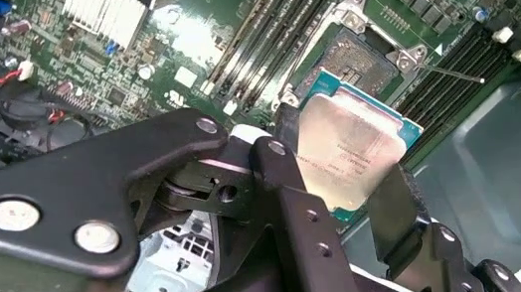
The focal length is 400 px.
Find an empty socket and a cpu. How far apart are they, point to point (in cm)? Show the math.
Empty socket: at (356, 59), depth ≈ 27.3 cm
Cpu: at (346, 152), depth ≈ 14.8 cm
Difference in the image plane ≈ 7.7 cm
Depth difference = 27.3 - 14.8 = 12.5 cm
Straight-line distance = √(difference in the image plane² + depth difference²) = √(7.7² + 12.5²) = 14.7 cm
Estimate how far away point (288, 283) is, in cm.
7.3
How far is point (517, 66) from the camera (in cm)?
27.3
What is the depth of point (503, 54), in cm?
26.4
